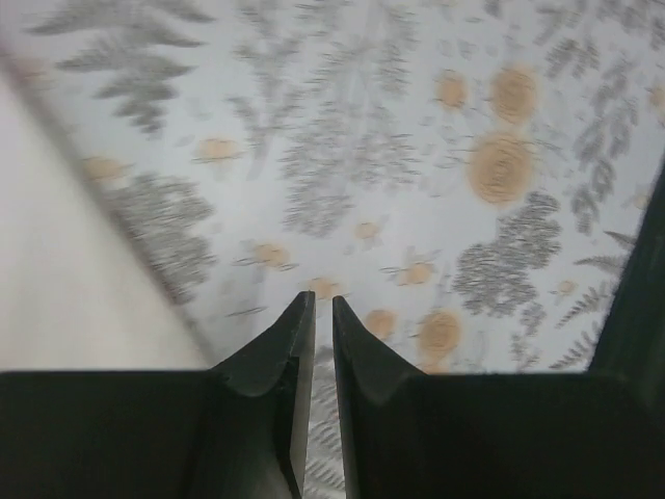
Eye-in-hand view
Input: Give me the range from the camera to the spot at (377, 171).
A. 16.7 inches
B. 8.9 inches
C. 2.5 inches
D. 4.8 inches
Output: B.
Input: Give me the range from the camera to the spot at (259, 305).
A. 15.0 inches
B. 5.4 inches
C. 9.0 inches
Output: C.
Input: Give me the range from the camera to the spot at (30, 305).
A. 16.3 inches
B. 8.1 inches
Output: B.
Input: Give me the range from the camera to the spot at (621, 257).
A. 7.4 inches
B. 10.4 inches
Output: B.
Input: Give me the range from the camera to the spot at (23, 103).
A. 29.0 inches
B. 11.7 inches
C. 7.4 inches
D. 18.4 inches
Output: C.
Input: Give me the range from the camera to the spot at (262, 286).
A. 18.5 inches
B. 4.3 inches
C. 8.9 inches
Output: C.
